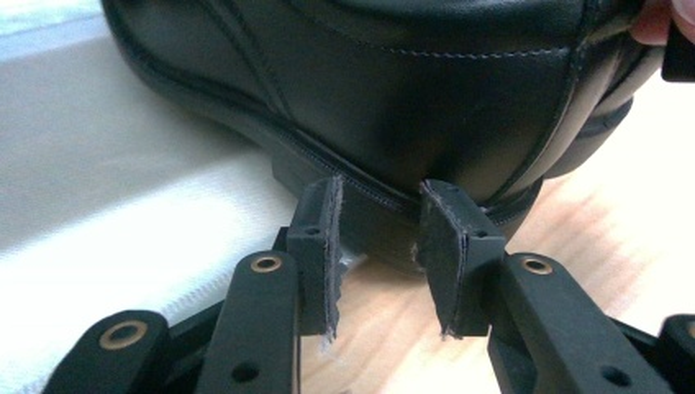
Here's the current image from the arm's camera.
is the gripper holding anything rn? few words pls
no, jaws open at the shoe's heel
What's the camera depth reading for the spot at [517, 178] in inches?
4.5 inches.
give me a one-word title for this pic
Footwear
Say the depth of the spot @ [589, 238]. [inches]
6.9 inches.
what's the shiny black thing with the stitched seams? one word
shoe
